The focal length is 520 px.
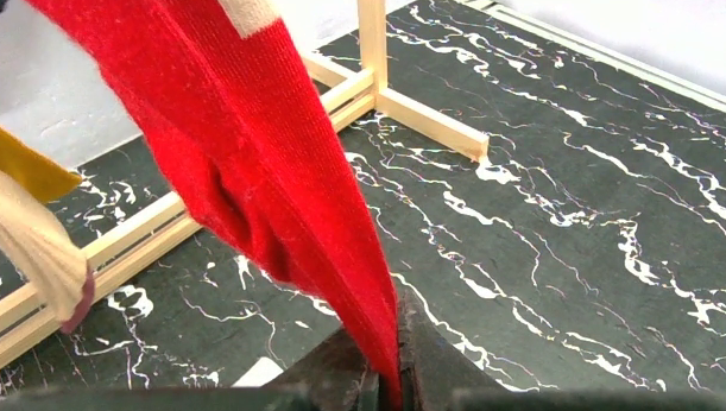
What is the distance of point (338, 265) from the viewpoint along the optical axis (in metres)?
0.087

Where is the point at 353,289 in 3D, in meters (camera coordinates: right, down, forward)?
(-0.001, 0.015, 0.089)

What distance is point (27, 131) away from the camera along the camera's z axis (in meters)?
0.471

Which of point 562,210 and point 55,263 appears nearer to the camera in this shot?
point 55,263

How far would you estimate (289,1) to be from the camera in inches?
23.20

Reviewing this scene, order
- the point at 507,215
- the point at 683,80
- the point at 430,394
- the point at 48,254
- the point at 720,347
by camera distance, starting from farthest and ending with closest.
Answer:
the point at 683,80, the point at 507,215, the point at 720,347, the point at 48,254, the point at 430,394

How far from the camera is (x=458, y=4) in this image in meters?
0.696

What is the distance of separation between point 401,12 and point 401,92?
0.607ft

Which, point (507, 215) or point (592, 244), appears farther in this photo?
point (507, 215)

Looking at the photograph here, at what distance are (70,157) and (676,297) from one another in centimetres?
53.8

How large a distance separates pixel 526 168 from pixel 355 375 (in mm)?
420

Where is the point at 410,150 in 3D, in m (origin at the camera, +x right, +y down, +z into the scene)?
(0.047, -0.052, 0.494)

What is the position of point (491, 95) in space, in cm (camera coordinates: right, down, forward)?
(13.9, -11.7, 54.9)

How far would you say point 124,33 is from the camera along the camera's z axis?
0.242ft

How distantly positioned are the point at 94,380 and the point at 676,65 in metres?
0.669

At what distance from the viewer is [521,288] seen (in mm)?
376

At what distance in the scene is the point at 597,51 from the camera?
0.603m

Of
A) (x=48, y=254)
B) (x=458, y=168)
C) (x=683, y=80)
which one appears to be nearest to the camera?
(x=48, y=254)

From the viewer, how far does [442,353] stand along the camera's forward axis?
92mm

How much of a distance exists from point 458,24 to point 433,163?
268 mm

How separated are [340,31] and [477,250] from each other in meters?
0.375

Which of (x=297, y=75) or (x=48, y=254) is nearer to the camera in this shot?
(x=297, y=75)

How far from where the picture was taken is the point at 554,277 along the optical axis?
1.248ft
